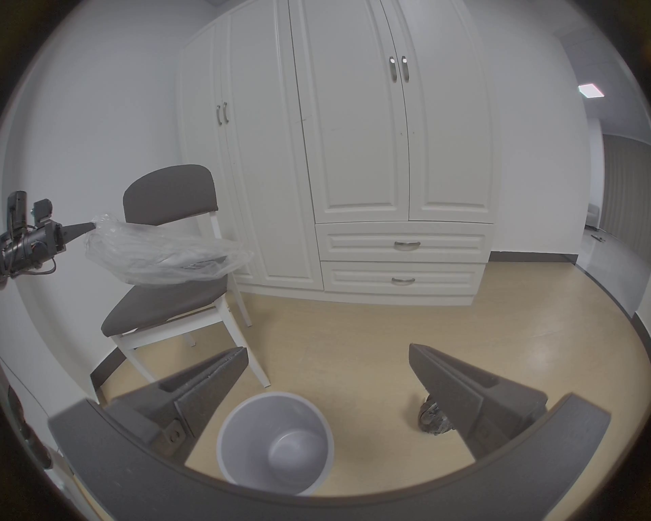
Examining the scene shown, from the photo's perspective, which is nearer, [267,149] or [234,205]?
[267,149]

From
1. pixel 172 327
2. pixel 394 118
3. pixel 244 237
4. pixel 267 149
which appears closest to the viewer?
pixel 172 327

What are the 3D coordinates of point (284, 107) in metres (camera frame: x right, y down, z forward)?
(-0.168, -0.631, 0.570)

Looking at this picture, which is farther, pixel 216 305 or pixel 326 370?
pixel 326 370

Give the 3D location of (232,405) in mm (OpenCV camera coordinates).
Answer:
(-330, 510, 469)

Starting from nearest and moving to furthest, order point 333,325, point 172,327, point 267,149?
1. point 172,327
2. point 267,149
3. point 333,325

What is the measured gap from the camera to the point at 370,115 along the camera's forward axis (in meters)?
0.523

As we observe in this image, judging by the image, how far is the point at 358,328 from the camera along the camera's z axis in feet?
2.528

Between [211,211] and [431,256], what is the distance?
3.039ft

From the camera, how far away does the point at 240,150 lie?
0.695m

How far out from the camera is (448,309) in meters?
0.772

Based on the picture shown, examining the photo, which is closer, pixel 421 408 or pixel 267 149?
pixel 421 408

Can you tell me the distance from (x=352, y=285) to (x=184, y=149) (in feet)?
4.067

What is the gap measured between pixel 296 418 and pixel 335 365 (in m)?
0.302

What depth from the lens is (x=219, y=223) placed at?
36.11 inches

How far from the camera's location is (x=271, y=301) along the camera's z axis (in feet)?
3.400

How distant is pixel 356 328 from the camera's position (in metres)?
0.776

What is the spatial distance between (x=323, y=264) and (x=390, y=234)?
342mm

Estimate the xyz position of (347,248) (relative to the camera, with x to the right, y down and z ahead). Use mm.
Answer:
(97, -56, 788)

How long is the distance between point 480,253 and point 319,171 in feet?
2.552

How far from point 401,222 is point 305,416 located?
709mm

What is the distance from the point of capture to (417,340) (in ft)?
2.146

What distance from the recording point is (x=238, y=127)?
25.37 inches
